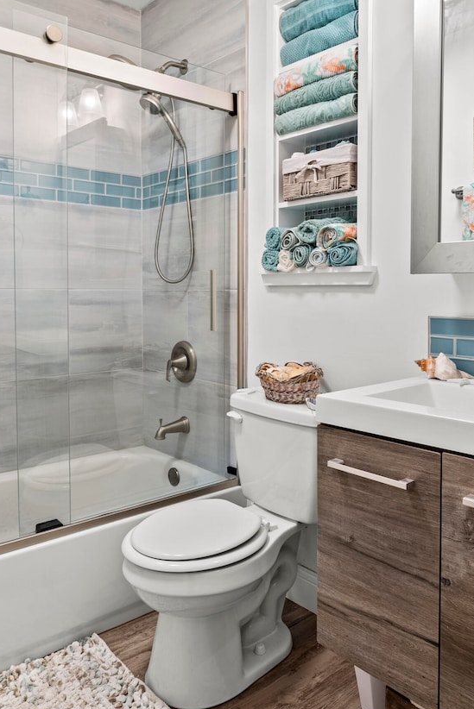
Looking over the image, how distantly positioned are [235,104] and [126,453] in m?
1.43

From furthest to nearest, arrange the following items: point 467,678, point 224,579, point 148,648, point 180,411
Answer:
point 180,411, point 148,648, point 224,579, point 467,678

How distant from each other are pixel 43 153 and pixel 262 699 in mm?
1775

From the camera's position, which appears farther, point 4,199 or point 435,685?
point 4,199

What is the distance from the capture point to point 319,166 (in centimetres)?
191

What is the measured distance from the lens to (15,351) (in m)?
1.88

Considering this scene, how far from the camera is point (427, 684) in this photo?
1.19m

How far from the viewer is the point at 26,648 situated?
1.79m

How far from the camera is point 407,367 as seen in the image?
5.67 feet

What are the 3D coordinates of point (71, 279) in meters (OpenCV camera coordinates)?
(-0.56, -0.25, 1.94)

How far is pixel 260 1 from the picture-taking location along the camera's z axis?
7.11 ft

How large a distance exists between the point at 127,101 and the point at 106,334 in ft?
2.77

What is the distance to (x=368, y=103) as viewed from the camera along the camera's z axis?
1757 millimetres

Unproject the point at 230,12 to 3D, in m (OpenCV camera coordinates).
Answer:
(-0.03, -1.39, 2.31)

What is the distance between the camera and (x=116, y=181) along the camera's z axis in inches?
82.4

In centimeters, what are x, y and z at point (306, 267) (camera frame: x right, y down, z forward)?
(24, -30, 197)

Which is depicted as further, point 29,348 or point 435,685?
point 29,348

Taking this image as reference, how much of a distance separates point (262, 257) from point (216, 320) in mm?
348

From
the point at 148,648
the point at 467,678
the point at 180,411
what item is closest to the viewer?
the point at 467,678

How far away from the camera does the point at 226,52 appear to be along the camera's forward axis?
7.67 feet

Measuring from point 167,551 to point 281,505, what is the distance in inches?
16.2

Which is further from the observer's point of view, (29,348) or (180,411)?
(180,411)

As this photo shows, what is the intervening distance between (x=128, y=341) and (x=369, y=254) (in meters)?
0.95
